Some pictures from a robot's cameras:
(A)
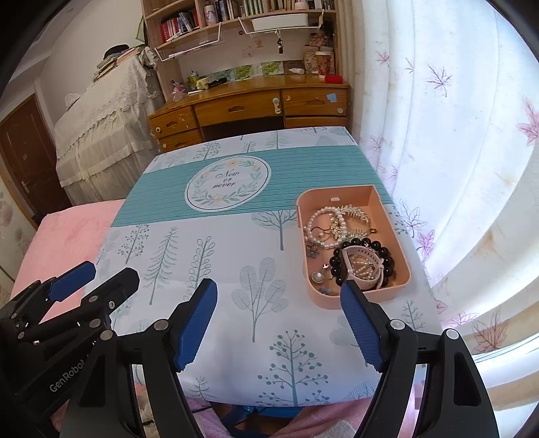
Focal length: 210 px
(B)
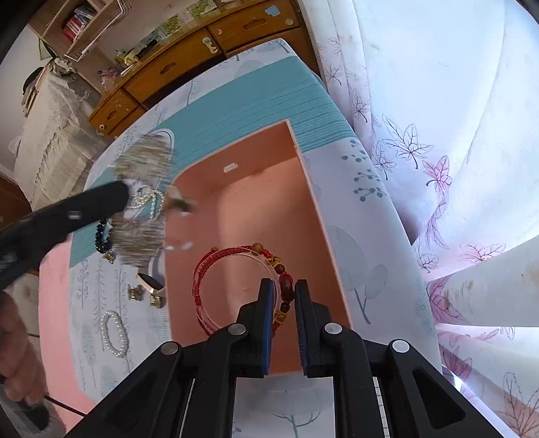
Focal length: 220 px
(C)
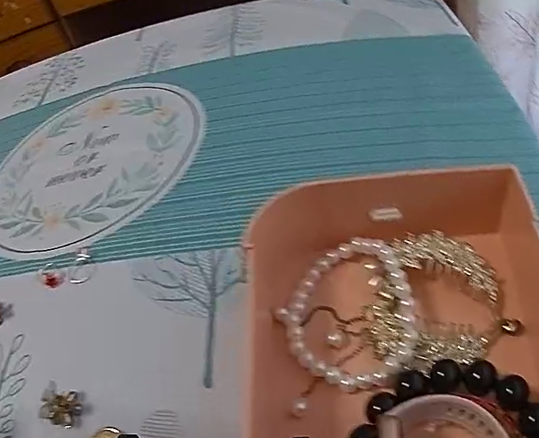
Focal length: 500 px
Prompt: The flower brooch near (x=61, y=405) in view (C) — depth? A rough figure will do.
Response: 23 centimetres

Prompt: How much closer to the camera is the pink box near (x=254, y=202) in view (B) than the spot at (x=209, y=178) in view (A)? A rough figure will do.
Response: 27 centimetres

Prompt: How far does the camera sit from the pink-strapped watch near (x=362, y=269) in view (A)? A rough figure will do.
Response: 26 centimetres

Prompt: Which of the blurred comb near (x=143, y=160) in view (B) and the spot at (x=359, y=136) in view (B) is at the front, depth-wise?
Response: the blurred comb near (x=143, y=160) in view (B)

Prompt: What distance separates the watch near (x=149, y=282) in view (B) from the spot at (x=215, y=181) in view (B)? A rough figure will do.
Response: 13 centimetres

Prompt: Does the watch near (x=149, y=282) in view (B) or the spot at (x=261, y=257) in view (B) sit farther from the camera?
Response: the watch near (x=149, y=282) in view (B)

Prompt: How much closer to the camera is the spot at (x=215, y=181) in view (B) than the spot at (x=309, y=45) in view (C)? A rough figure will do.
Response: 22 centimetres

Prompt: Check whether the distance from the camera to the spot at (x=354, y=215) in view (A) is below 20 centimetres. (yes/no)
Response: no

